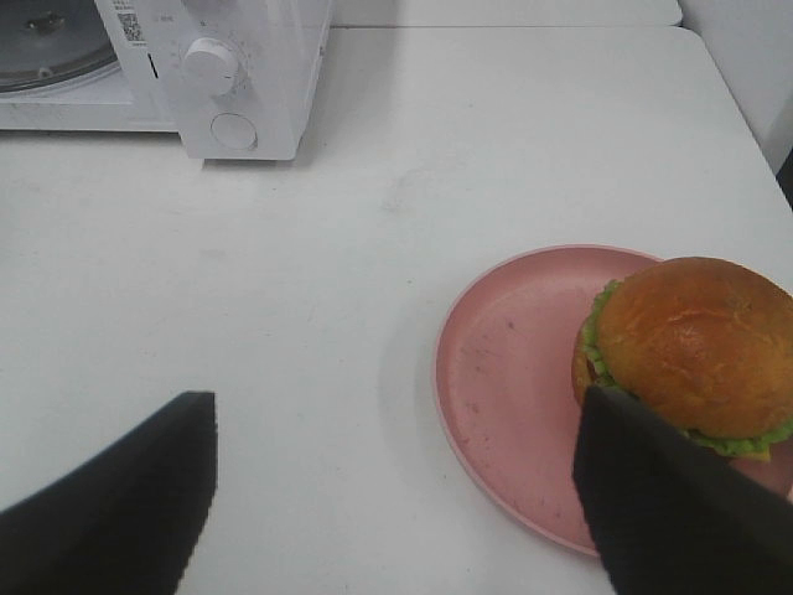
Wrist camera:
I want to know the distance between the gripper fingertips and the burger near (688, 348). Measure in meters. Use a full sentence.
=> The straight-line distance between the gripper tips and the burger near (688, 348) is 0.227 metres.
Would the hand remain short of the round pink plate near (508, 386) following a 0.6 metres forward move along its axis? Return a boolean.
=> False
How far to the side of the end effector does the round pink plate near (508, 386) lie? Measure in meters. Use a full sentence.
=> The side offset from the fingertips to the round pink plate near (508, 386) works out to 0.075 metres to the right.
